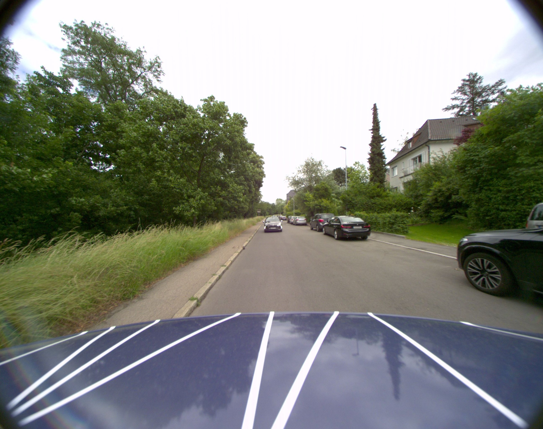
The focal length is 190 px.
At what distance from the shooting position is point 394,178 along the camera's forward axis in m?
28.9

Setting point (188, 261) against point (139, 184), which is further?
point (139, 184)

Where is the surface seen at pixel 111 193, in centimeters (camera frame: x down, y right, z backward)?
(-169, -1149, -1361)

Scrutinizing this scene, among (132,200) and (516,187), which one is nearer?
(516,187)

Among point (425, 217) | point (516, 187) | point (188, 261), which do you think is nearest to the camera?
point (188, 261)

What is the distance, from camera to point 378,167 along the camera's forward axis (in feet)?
88.3

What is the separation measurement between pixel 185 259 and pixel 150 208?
56.1 ft

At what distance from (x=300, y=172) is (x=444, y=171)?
26425 mm

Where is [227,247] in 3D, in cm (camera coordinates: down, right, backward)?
(162, -238, -1009)

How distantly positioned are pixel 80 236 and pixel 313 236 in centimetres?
1406

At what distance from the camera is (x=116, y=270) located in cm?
339

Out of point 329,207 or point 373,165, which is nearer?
point 329,207

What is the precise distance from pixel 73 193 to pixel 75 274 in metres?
9.73

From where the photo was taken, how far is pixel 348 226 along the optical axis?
10.4 m

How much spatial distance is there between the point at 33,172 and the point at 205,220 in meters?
23.5

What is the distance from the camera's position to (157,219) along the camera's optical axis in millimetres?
20478

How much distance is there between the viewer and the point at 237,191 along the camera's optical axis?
1448 centimetres

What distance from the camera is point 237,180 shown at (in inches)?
628

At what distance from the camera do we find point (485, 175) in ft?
27.9

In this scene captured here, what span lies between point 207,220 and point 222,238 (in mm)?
23328

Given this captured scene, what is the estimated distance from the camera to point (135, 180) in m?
15.9

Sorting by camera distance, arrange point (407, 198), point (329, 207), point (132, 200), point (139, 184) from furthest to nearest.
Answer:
point (329, 207), point (407, 198), point (139, 184), point (132, 200)

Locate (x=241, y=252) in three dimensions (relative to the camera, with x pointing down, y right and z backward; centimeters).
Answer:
(159, -140, -857)
